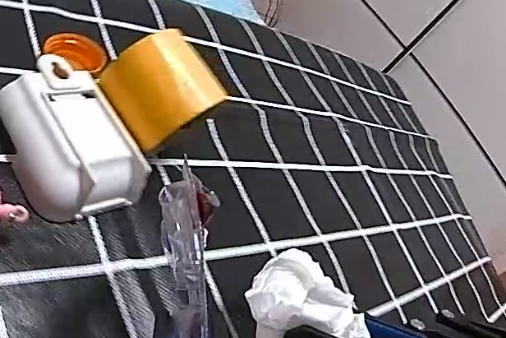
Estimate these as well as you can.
From the camera's view, the orange cap at (75, 50) is not on which side of the yellow tape roll: left or right?
right
If the orange cap at (75, 50) is pushed straight away from the yellow tape roll, which way does the orange cap at (75, 50) slide in the image, right or left?
left
Picture a shutter sliding down over the image from the top. Which gets covered first: the used silver-and-red blister pack or the orange cap at (75, 50)?
the orange cap
To set a block down between the used silver-and-red blister pack and the tissue in the image, which side of the used silver-and-red blister pack should it go on, right or left?
right
With fake shallow focus locked on the nearest part of the scene, which of the orange cap at (75, 50) or the used silver-and-red blister pack would look crisper?
the used silver-and-red blister pack
If the image is read out row by row starting from the top, is the tissue reached before the used silver-and-red blister pack?
no
